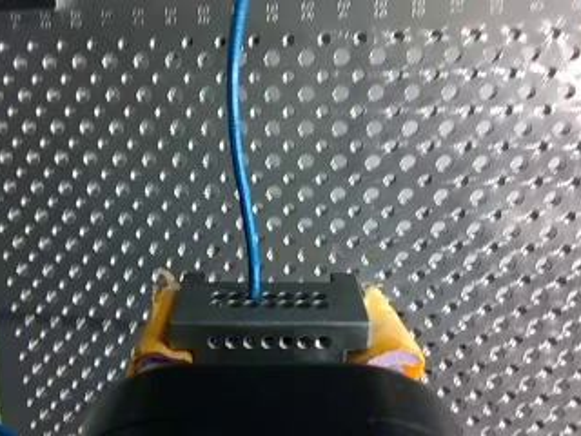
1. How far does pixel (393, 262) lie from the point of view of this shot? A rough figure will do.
0.34 m.
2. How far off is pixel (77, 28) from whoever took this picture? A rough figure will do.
0.33 m.
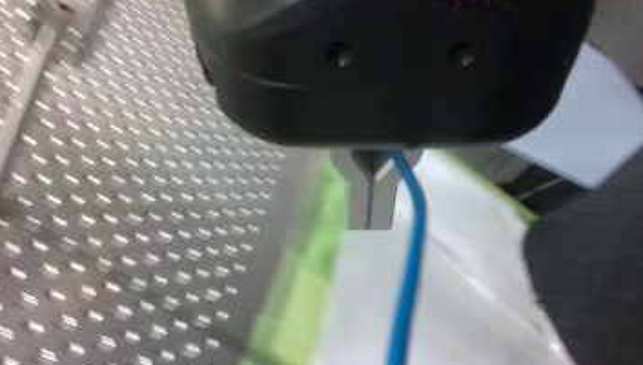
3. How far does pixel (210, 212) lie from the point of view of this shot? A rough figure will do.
0.37 m.
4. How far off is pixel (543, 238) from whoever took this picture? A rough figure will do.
0.70 m.
